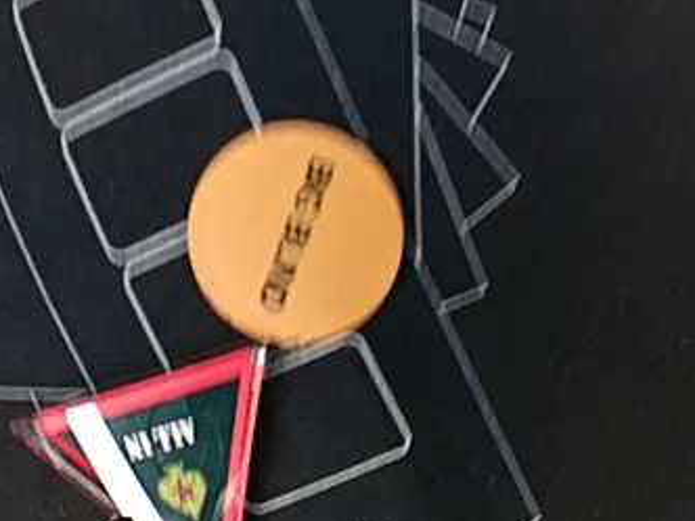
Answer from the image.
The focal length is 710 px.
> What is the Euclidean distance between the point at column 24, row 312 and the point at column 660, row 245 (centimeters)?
roughly 15.8 centimeters
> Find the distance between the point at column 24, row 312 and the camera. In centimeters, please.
It's 16.5 centimeters away.
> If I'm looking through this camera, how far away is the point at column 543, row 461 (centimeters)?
17.2 centimeters.
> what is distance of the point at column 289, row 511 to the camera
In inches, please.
6.8 inches or so.
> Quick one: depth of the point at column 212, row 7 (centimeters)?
Approximately 15.4 centimeters.
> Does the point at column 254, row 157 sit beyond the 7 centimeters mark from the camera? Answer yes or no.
Yes
